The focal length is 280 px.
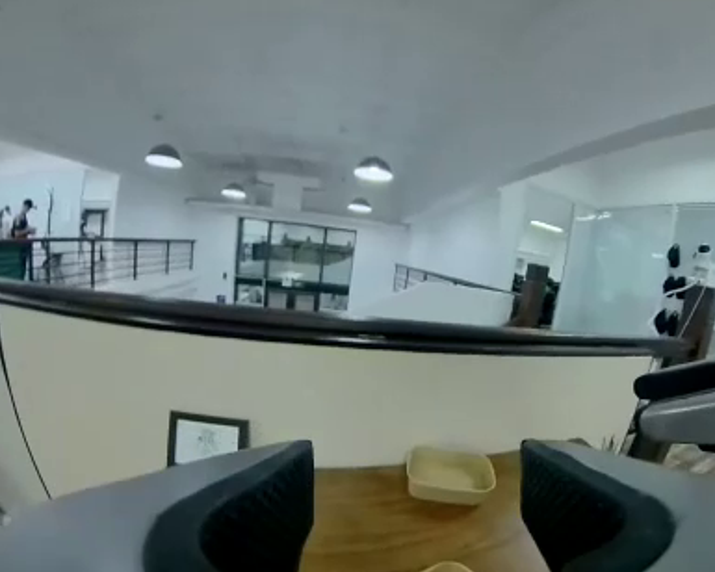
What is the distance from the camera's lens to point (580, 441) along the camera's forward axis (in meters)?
0.543

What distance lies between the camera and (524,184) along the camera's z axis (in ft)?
9.442

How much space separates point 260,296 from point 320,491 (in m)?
5.658

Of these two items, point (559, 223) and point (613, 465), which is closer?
point (613, 465)

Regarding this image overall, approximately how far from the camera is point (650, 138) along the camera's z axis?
98.8cm

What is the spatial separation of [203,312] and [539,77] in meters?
2.911

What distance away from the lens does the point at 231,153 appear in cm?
495.7

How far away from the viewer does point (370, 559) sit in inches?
11.73

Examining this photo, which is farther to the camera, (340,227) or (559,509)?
(340,227)

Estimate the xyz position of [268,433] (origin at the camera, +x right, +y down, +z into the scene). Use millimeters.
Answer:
(-175, 270, 485)

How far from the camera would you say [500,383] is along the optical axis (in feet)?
1.679

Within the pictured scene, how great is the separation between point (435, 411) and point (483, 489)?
0.180m

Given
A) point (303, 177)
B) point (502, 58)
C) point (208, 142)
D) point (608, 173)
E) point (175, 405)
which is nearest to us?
point (175, 405)

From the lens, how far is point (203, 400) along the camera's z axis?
472 millimetres

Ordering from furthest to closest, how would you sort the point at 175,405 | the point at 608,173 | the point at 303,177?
the point at 303,177 → the point at 608,173 → the point at 175,405

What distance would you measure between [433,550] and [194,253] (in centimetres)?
648.0

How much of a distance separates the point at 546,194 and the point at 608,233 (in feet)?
3.360

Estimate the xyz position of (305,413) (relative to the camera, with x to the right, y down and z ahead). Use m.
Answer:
(-0.101, 0.229, 0.488)

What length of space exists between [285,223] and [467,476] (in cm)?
562.0

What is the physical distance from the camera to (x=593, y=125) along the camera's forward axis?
1.301m

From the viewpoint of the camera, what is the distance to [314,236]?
221.11 inches

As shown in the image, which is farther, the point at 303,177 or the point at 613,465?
the point at 303,177

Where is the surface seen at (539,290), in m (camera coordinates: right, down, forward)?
(1.510, 0.021, 2.024)
